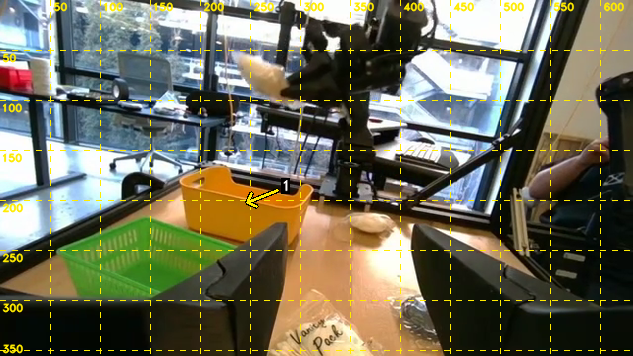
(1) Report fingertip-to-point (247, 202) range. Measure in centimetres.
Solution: 38.4
